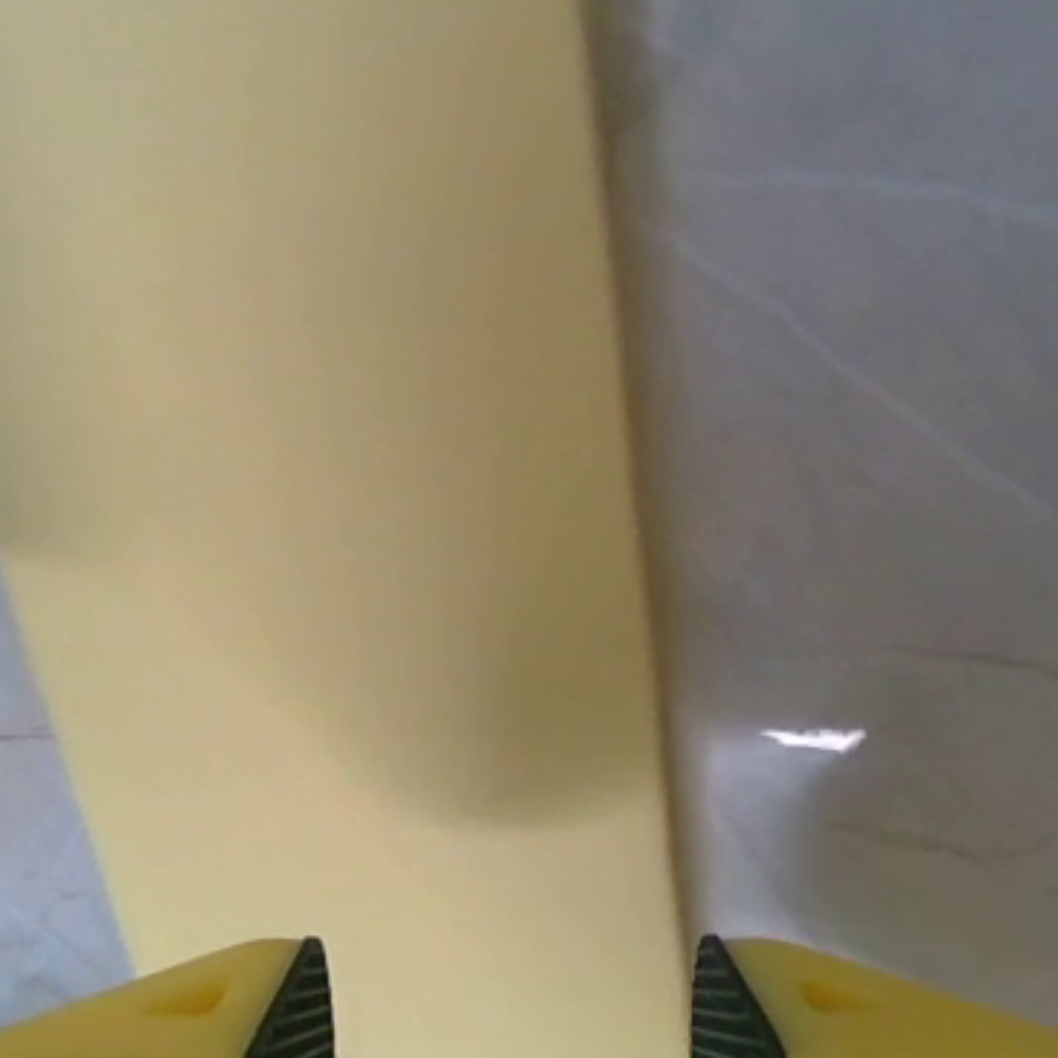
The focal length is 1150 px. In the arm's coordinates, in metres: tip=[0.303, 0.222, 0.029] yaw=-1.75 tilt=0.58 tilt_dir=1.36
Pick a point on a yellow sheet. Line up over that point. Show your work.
Yellow sheet: pixel (231, 132)
Where the gripper would land: (622, 861)
Offset right in the picture ≈ -0.040 m
Offset up in the picture ≈ 0.064 m
Picture right, in the arm's axes = (cos(yaw), sin(yaw)) = (cos(-1.75), sin(-1.75)) = (-0.178, -0.984)
Picture up, in the arm's axes = (-sin(yaw), cos(yaw)) = (0.984, -0.178)
Move = offset right × picture right + offset up × picture up = -0.040 × (-0.178, -0.984) + 0.064 × (0.984, -0.178) = (0.070, 0.028) m
Target = tip + move = (0.303, 0.222) + (0.070, 0.028) = (0.373, 0.250) m
Length of the move = √(0.070² + 0.028²) = 0.075 m
Already lined up (within 0.02 m)? 0.075 ≥ 0.02, so no
